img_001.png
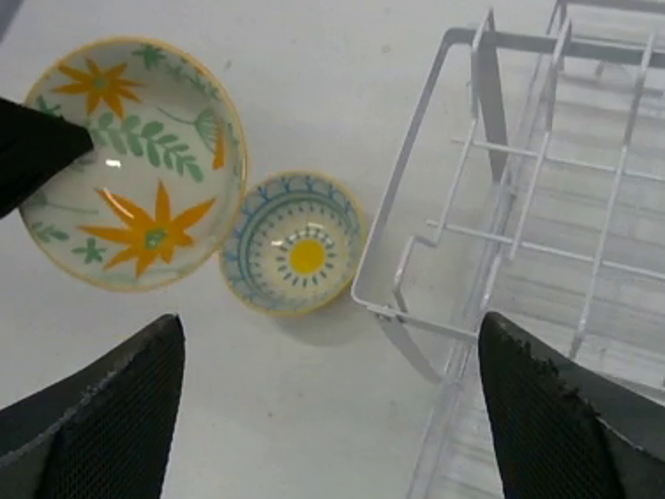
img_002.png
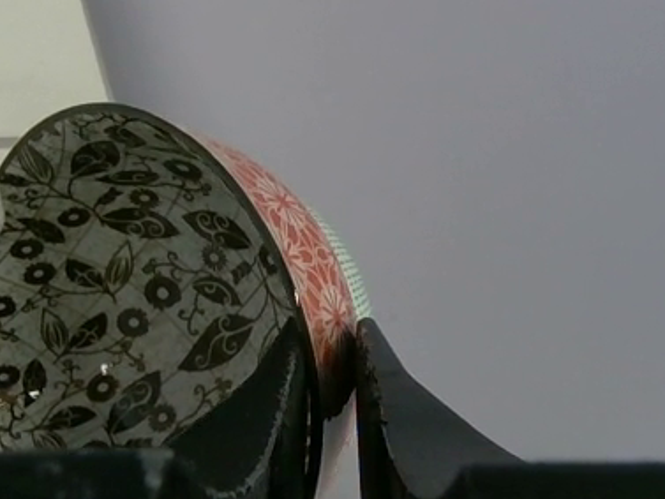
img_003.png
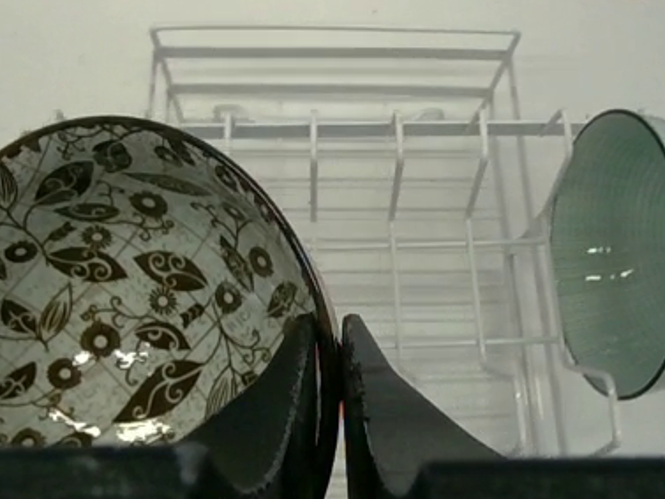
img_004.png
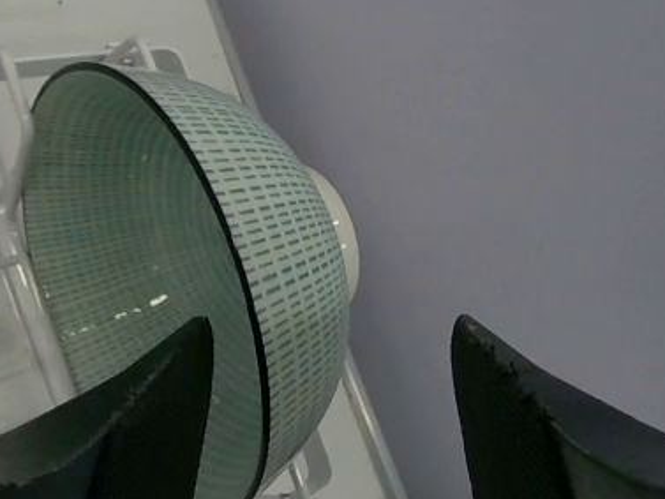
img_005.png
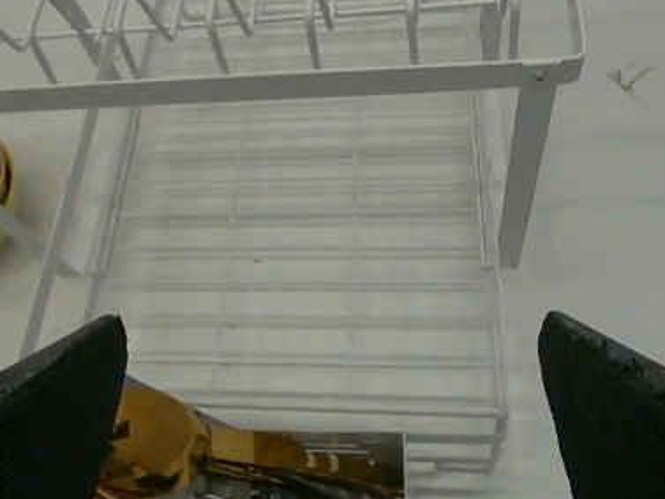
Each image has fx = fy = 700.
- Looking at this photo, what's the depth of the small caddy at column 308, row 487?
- 13.0 inches
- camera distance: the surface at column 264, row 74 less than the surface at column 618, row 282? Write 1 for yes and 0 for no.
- 1
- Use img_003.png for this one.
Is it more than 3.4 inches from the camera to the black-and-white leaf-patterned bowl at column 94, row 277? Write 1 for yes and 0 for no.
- 1
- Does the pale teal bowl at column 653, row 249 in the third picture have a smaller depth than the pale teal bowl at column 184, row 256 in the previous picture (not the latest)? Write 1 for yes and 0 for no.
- 0
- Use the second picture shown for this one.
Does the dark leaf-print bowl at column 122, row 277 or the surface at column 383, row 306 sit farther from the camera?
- the surface at column 383, row 306
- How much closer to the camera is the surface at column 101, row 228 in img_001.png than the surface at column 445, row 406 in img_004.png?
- 6.7 inches
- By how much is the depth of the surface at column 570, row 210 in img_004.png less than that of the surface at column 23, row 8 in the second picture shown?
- 4.1 inches
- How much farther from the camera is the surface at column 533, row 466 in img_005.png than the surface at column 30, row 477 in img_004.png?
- 14.0 inches
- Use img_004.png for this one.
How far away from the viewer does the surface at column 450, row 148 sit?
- 18.3 inches
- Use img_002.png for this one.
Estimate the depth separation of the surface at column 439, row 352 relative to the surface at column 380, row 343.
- 15.1 inches
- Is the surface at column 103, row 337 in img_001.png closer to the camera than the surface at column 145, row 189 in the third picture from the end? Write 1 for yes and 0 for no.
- 0
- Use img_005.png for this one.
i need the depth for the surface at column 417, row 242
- 19.7 inches
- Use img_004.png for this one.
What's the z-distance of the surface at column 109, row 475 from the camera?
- 3.2 inches
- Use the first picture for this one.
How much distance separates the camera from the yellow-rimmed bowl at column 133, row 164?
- 14.5 inches
